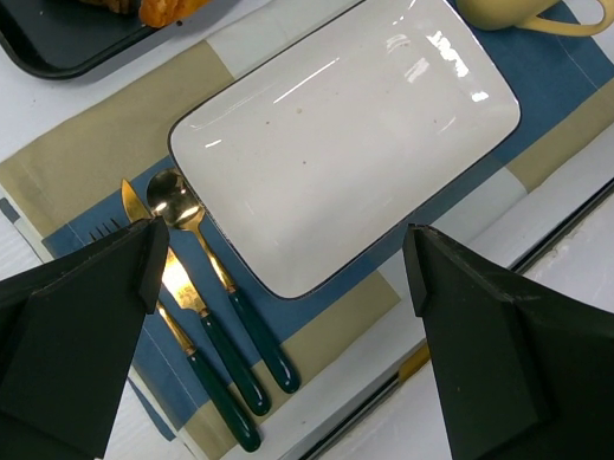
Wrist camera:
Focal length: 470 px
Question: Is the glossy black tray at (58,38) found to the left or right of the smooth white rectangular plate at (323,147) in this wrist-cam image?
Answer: left

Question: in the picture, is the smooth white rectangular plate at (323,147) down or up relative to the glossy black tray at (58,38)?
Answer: down

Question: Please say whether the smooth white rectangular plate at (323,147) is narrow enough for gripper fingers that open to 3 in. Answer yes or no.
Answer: no

